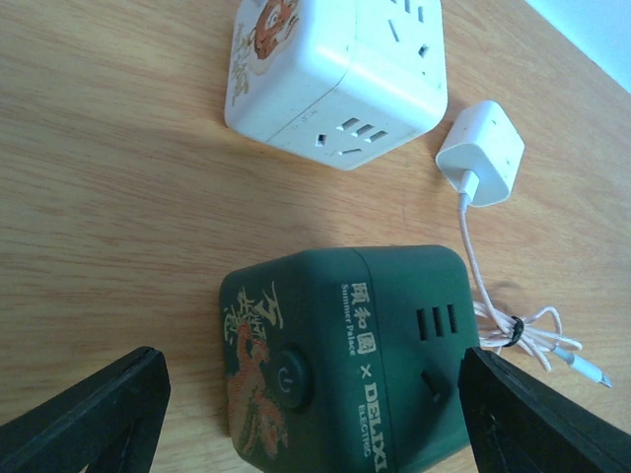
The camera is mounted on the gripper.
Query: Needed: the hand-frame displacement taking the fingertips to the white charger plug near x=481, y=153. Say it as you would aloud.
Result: right by eight centimetres, up by two centimetres, forward by twelve centimetres
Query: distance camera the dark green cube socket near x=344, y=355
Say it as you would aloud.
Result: eight centimetres
